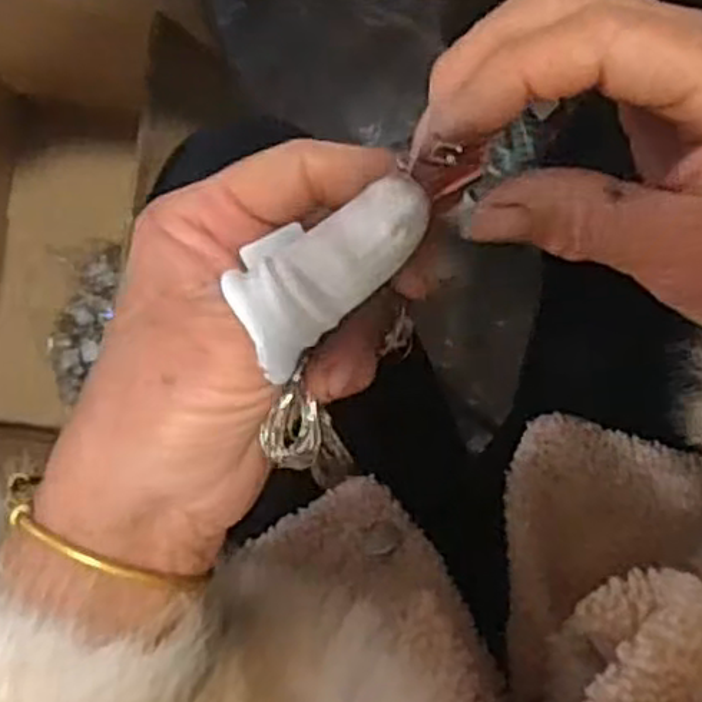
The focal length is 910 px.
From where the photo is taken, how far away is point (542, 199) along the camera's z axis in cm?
21.8

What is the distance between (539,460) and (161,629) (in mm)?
214

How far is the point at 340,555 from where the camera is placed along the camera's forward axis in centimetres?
40.9

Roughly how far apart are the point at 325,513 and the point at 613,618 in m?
0.167

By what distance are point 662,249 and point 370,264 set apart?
7.3 centimetres

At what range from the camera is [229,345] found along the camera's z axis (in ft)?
0.761

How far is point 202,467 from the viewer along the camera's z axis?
243 millimetres

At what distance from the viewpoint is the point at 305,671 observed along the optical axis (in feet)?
0.839

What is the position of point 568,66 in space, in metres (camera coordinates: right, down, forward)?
(0.051, -0.066, 0.208)

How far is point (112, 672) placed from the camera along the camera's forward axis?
24.5cm

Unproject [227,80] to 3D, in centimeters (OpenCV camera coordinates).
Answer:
(-10.9, -24.3, 82.8)

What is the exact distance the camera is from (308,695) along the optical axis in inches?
9.61

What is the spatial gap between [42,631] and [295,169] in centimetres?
14.0

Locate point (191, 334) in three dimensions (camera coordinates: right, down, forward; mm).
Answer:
(-40, -4, 235)

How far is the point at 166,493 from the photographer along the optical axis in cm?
24.5

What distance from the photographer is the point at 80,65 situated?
96.0 centimetres
